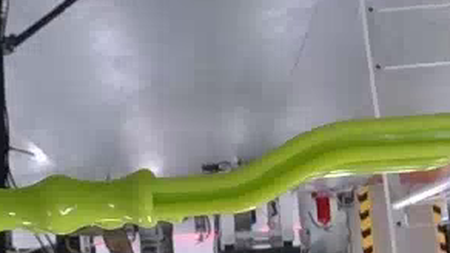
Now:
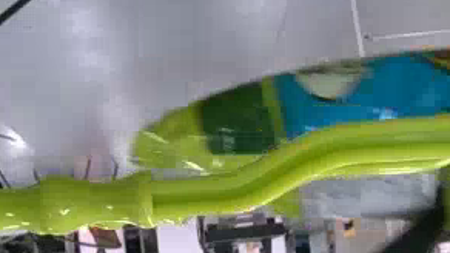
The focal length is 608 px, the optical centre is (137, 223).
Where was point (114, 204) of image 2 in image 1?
moved
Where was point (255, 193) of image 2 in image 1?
moved
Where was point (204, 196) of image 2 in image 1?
moved
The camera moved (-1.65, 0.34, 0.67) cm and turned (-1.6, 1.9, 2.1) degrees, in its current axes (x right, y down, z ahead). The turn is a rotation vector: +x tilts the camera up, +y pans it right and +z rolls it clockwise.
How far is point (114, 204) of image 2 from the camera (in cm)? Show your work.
In image 1: it moved, so can't triangulate
Depth ≈ 14.2 cm
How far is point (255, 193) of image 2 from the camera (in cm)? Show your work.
In image 1: it moved, so can't triangulate
Depth ≈ 15.9 cm
